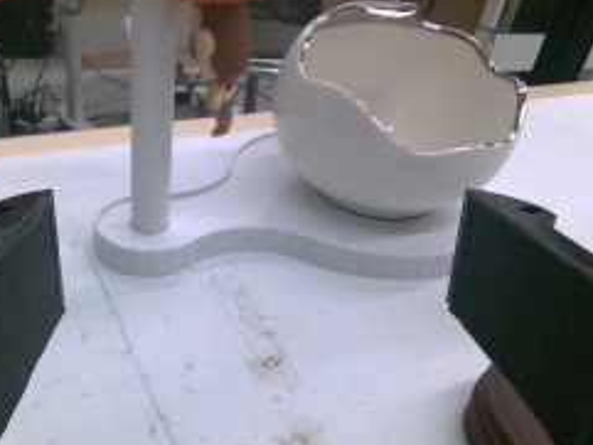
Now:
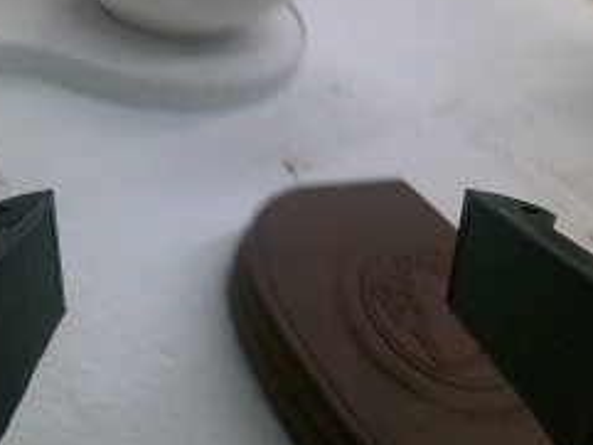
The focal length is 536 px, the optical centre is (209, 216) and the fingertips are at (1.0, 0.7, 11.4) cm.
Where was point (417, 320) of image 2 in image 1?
out of view
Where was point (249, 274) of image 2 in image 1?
[490, 414]
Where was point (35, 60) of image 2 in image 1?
[280, 239]
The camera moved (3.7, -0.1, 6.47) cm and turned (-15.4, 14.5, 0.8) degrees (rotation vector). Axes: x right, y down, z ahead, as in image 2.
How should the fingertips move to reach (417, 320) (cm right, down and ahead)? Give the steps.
Same point in image 1: out of view, so can't triangulate
Estimated depth ≈ 14.8 cm
Right of the camera = (x - centre x) * depth / focal length = (417 - 209) * 14.8 / 536 = 5.7 cm
Down from the camera = (y - centre y) * depth / focal length = (320 - 216) * 14.8 / 536 = 2.9 cm
Offset = (right, down, depth) - fingertips = (5.7, 2.9, 14.8) - (1.0, 0.7, 11.4) = (4.7, 2.2, 3.4) cm
Is that point where the fingertips would close? no
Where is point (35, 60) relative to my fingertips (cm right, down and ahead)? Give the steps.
Same point in image 1: (280, 239)
Lens distortion: small
Without the rotation = (280, 239) rotated by (15.4, -14.5, -0.8) degrees = (142, 92)
Parallax in x = 142 - 35 = 107 px
Pixels from centre = 142 - 209 = -67 px
Depth = (focal length * move right - pixels from centre * move ahead) / parallax = (536 * 3.7 - (-67) * 6.47) / 107 = (1983.2 - (-433.49)) / 107 = 2416.69 / 107 = 22.6 cm
Right of the camera = (x - centre x) * depth / focal length = (35 - 209) * 22.6 / 536 = -7.3 cm
Down from the camera = (y - centre y) * depth / focal length = (60 - 216) * 22.6 / 536 = -6.6 cm
Offset = (right, down, depth) - fingertips = (-7.3, -6.6, 22.6) - (1.0, 0.7, 11.4) = (-8.3, -7.3, 11.2) cm
Is that point where the fingertips would close? no
